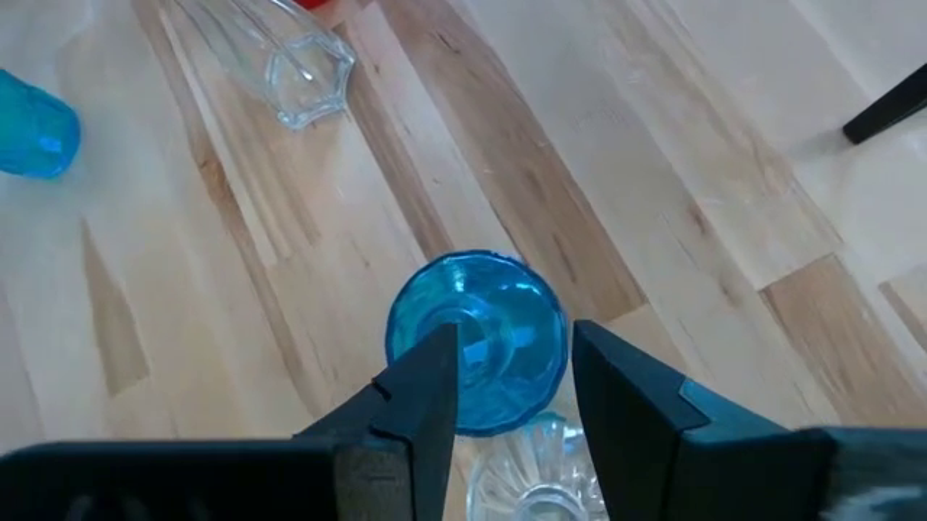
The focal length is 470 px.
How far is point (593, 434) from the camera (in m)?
0.090
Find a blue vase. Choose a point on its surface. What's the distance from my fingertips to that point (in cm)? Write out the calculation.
Where the fingertips would meet: pixel (517, 342), depth ≈ 10.9 cm
Blue vase: pixel (474, 290), depth ≈ 15.8 cm
Forward = object depth - fingertip depth = 15.8 - 10.9 = 4.9 cm
Right of the fingertips ≈ -1.0 cm
Down from the fingertips ≈ -0.9 cm
Distance = √(forward² + right² + down²) = √(4.9² + (-1.0)² + (-0.9)²) = 5.1 cm
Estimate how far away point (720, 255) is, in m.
0.224
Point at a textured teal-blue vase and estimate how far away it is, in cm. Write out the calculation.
Location: (39, 128)
Edges: (39, 90), (39, 177)
Size in the image = 177 - 90 = 87 px
Actual size ≈ 5.5 cm
Distance = focal length · actual size / size in the image = 470 · 5.5 / 87 = 29.7 cm
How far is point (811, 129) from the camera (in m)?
0.223
